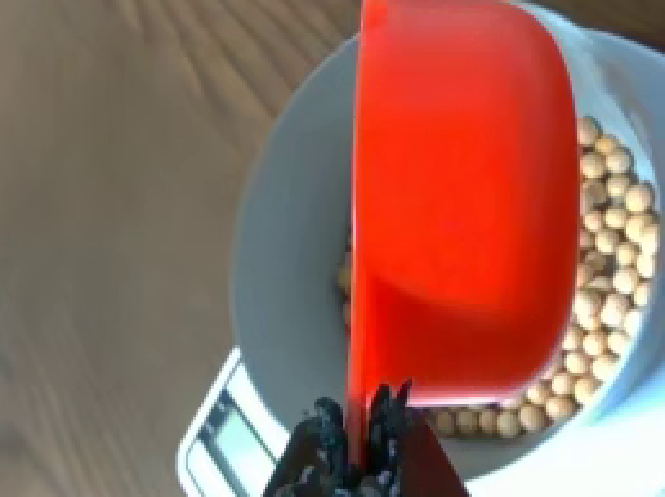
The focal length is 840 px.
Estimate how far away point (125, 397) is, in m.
0.376
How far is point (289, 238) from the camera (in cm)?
24.5
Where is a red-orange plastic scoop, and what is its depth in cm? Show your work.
Position in the image: (467, 150)
Edge pixels: (354, 218), (576, 224)
Span in pixels = √((576 − 354)² + (224 − 218)²) = 222 px
Real span ≈ 2.9 cm
Distance = focal length × real span ÷ span in pixels = 840 × 2.9 ÷ 222 = 11.0 cm
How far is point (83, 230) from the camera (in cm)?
43.0
